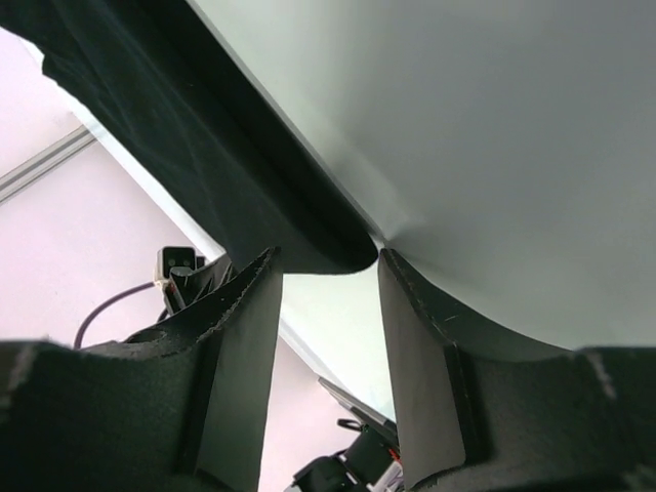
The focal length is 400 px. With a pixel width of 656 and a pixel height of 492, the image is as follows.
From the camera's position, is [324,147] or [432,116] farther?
[324,147]

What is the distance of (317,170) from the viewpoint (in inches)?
6.60

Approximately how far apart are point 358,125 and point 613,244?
8.0cm

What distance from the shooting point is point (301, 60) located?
132 mm

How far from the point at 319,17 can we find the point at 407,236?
3.15 inches

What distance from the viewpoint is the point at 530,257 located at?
11.4cm

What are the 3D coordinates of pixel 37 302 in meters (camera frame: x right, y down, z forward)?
(-0.581, 0.112, 0.791)

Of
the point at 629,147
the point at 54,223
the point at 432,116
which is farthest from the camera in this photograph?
the point at 54,223

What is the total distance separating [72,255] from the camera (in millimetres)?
803

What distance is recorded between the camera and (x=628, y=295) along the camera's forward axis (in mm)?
98

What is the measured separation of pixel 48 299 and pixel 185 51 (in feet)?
2.716

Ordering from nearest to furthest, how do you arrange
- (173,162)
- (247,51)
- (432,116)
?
(432,116) < (247,51) < (173,162)

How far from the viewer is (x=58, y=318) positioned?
0.801m

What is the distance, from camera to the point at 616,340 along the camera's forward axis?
0.361 feet

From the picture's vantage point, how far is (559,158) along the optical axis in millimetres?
89

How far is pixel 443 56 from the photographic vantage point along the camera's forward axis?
3.69 inches

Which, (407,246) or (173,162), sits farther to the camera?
(173,162)

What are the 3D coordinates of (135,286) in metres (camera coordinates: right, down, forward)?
(-0.406, 0.083, 0.837)

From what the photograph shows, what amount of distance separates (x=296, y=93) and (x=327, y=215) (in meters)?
0.054

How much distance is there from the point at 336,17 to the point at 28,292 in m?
0.918

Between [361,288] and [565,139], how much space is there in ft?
0.471

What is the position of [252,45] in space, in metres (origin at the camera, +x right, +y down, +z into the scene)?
(-0.028, -0.073, 0.146)

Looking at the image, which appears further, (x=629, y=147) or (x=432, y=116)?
(x=432, y=116)
